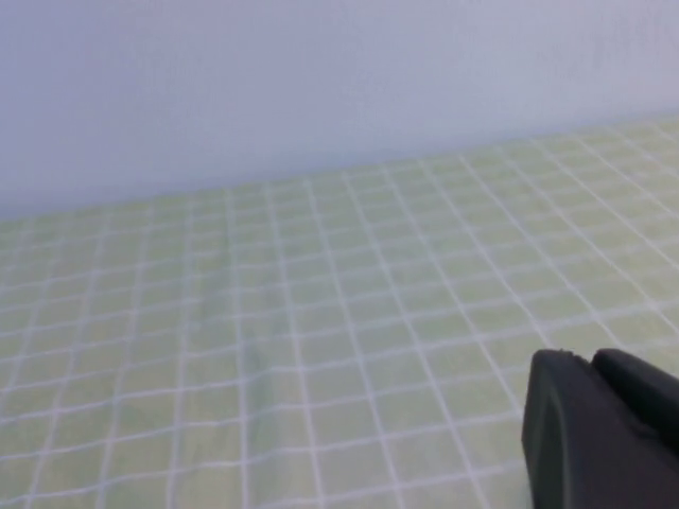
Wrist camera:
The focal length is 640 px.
depth at the surface at (621, 73): 30.7in.
d_depth(the surface at (403, 202), the surface at (206, 459)): 10.8in.
camera depth of the surface at (250, 469): 16.8in.
nearer to lens (the surface at (362, 251) / the surface at (315, 101)): The surface at (362, 251).
the surface at (259, 23) z-depth: 27.1in.
